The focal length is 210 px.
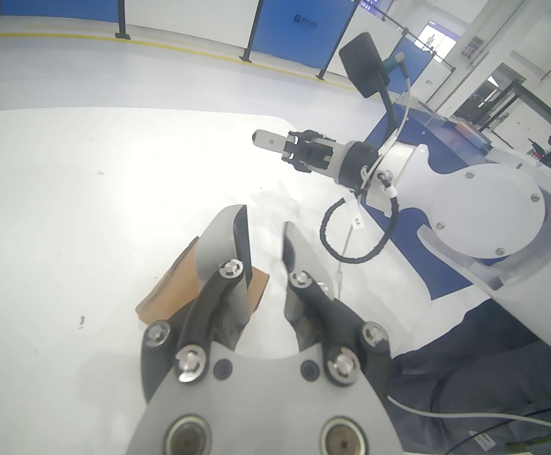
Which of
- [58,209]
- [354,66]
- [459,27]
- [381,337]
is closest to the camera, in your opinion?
[381,337]

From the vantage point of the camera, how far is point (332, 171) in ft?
0.781

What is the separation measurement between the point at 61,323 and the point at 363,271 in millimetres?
412

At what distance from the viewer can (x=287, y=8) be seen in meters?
2.381

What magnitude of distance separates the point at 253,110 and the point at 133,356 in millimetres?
2244

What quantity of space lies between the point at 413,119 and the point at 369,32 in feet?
13.335

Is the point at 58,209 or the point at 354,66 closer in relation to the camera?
the point at 354,66

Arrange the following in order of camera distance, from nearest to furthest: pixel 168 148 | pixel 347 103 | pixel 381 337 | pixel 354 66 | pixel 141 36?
pixel 381 337, pixel 354 66, pixel 168 148, pixel 141 36, pixel 347 103

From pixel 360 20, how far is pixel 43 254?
4.356 metres

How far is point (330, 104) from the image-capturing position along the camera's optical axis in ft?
9.540

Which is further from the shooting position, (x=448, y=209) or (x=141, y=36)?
(x=141, y=36)

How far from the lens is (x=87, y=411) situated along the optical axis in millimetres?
157

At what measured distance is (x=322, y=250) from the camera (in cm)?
36.0

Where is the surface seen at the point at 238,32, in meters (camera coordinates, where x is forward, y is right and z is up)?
(2.424, -0.368, 2.414)

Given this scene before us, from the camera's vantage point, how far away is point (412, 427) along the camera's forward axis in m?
0.471

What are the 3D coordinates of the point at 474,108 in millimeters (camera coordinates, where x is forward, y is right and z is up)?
(4882, 5377, 3094)

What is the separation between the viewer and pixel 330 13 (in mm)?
2597

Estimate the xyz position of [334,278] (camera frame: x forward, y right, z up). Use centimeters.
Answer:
(33.3, 10.9, -8.4)

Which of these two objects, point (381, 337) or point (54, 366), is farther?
point (54, 366)

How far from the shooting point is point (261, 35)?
100.39 inches

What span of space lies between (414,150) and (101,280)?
0.349 metres

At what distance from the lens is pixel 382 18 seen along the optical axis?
2.915 m

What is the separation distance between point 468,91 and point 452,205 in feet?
24.010
